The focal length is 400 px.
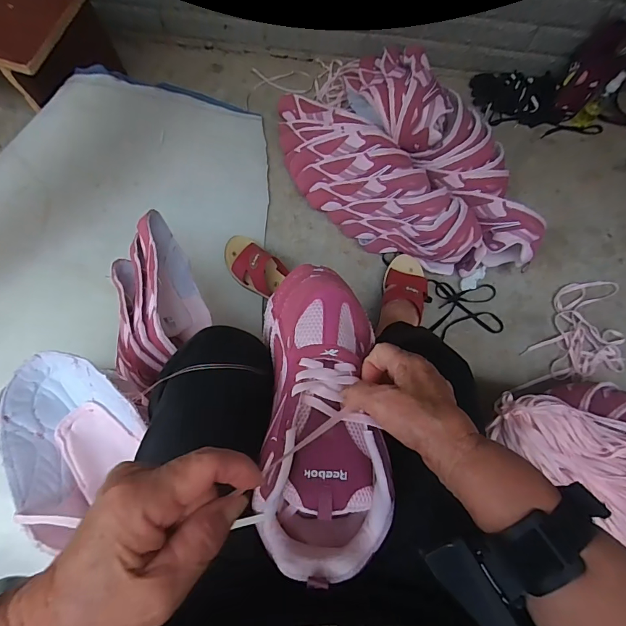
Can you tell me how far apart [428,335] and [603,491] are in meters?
0.359

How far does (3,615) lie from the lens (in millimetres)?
180

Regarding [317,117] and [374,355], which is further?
[317,117]

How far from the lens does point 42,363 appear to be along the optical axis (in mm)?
493

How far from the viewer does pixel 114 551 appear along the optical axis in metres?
0.173

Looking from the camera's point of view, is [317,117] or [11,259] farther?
[317,117]

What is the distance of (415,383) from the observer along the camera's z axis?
0.966 ft

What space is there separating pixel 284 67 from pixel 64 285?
0.731m

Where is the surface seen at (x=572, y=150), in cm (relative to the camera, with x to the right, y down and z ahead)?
(59.7, -37.5, 92.8)

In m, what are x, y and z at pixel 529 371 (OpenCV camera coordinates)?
(0.441, 0.118, 0.818)

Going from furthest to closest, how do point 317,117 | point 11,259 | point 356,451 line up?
1. point 317,117
2. point 11,259
3. point 356,451

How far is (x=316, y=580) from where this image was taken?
289 millimetres

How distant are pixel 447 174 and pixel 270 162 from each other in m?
0.386

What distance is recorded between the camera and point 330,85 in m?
0.967

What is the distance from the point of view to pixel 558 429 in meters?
0.613

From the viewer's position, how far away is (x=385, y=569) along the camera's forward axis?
326 millimetres

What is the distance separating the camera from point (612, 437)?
621mm

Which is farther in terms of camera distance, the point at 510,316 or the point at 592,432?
the point at 510,316

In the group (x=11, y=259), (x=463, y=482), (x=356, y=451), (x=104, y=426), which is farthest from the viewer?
(x=11, y=259)

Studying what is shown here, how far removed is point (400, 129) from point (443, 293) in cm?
33.8

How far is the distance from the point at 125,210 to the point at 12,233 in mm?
207

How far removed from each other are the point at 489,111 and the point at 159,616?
1.102m

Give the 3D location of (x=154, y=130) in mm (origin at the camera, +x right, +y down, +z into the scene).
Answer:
(-328, -379, 835)
